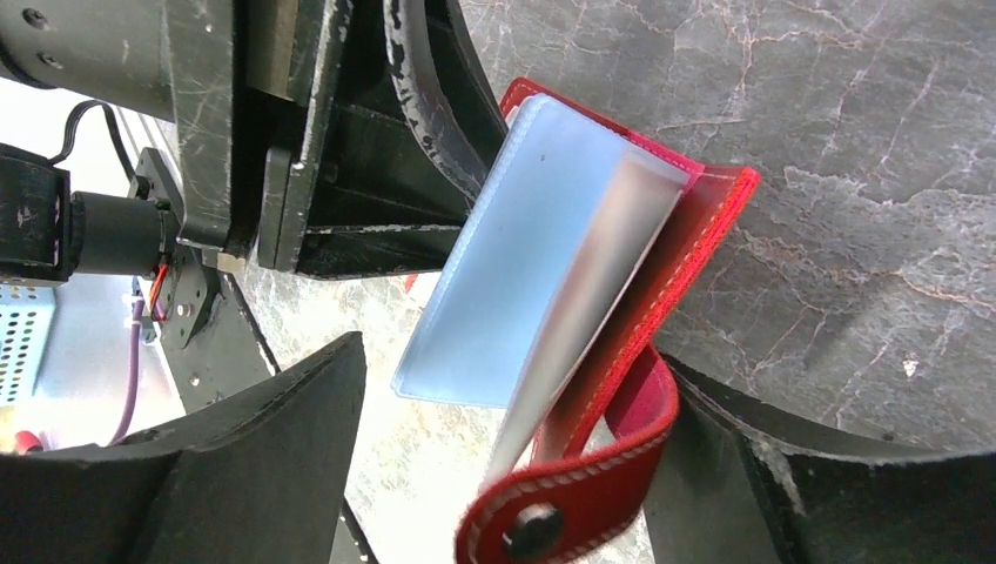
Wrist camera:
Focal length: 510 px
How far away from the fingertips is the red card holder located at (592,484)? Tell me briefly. 79 mm, roughly.
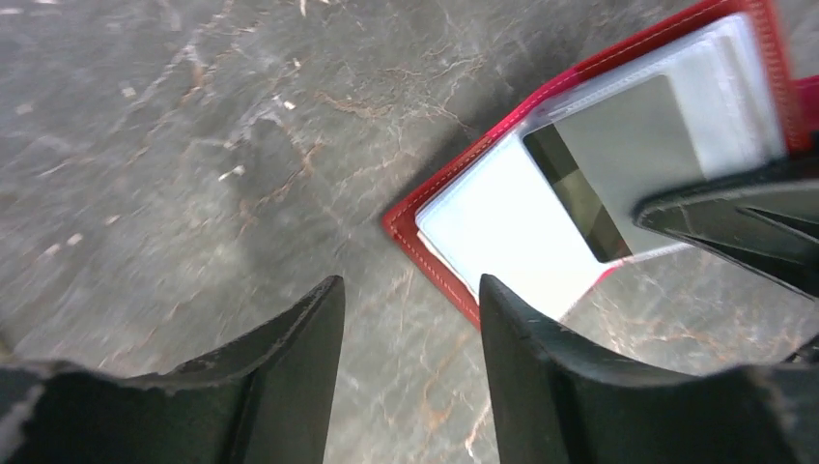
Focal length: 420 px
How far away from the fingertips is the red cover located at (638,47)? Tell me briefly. 117 mm, roughly.
